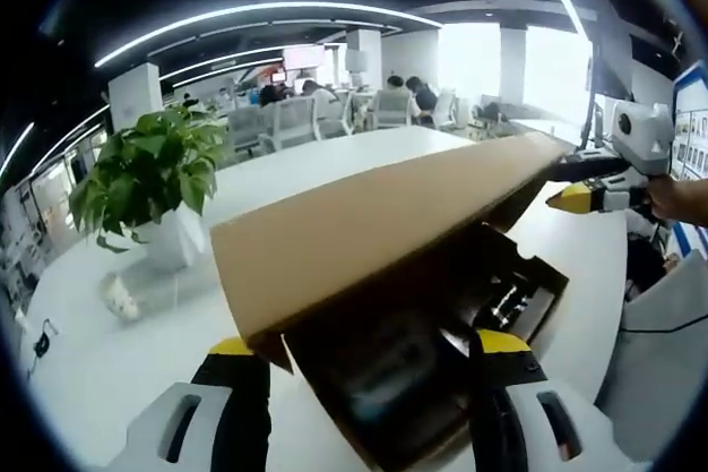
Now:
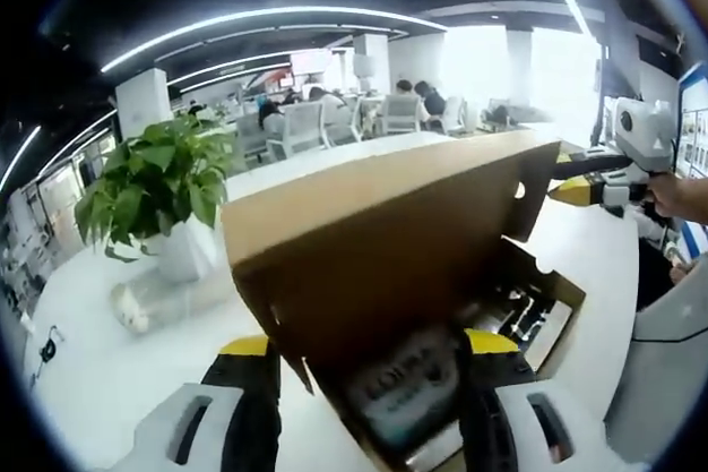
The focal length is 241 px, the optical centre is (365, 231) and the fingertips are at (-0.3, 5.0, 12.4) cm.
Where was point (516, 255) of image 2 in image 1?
[498, 242]
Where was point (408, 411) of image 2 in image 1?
[384, 390]
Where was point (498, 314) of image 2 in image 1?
[477, 297]
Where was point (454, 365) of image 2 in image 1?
[431, 345]
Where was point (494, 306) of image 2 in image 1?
[473, 289]
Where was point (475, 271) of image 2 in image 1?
[455, 255]
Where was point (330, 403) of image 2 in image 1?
[306, 379]
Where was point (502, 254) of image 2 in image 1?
[483, 241]
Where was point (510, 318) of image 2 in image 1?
[490, 301]
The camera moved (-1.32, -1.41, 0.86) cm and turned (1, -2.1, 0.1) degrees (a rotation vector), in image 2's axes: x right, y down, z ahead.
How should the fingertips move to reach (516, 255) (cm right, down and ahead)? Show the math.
Match in image 1: (498, 242)
Lens distortion: too large to triangulate
Estimated depth ≈ 27.7 cm
Right of the camera ≈ 20.3 cm
Down from the camera ≈ 3.2 cm
Offset = (right, down, depth) - fingertips = (20.3, 3.2, 27.7) - (-0.3, 5.0, 12.4) = (20.6, -1.8, 15.3) cm
Between the fingers? no
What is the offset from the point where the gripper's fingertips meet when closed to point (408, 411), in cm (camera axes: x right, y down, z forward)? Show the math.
Match in image 1: (384, 390)
Lens distortion: too large to triangulate
Estimated depth ≈ 16.0 cm
Right of the camera ≈ 3.7 cm
Down from the camera ≈ 15.3 cm
Offset = (right, down, depth) - fingertips = (3.7, 15.3, 16.0) - (-0.3, 5.0, 12.4) = (4.0, 10.3, 3.6) cm
Between the fingers? no
